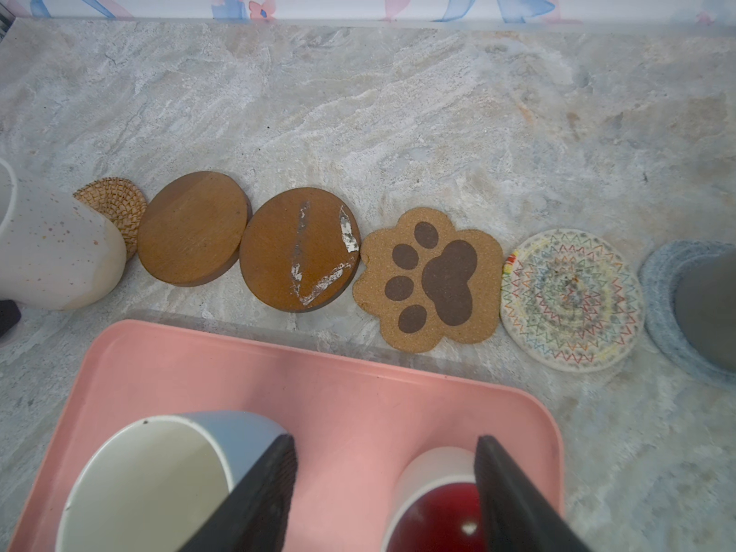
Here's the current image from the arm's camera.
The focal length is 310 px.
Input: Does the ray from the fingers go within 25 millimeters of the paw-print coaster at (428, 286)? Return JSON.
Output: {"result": false}
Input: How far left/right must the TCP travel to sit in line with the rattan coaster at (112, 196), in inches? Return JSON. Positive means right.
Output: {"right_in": -11.5}
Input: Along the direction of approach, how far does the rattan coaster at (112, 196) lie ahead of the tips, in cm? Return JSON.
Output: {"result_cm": 25.9}
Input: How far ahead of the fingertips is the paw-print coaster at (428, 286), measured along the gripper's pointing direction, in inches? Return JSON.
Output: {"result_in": 6.7}
